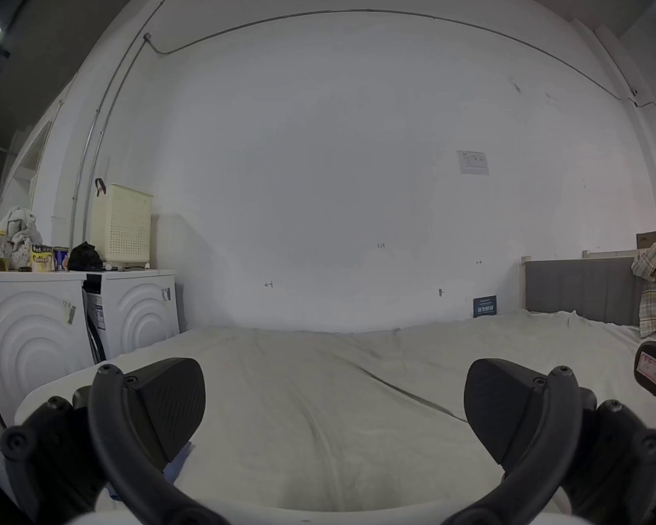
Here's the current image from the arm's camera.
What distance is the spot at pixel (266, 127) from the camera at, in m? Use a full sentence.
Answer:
The spot at pixel (266, 127) appears at a camera distance of 1.33 m.
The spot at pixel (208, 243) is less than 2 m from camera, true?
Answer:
Yes
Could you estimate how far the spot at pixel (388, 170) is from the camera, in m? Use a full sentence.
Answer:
Seen from the camera, the spot at pixel (388, 170) lies at a depth of 1.27 m.
